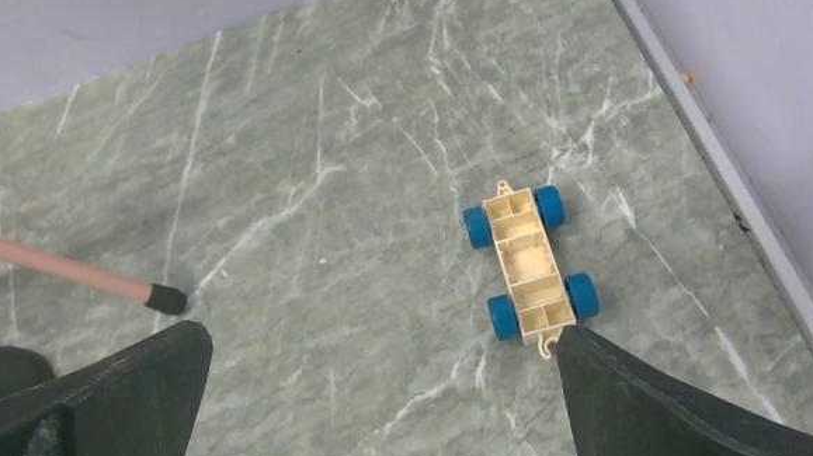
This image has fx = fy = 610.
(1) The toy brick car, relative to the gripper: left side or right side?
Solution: right
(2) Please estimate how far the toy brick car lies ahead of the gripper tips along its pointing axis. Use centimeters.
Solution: 13.1
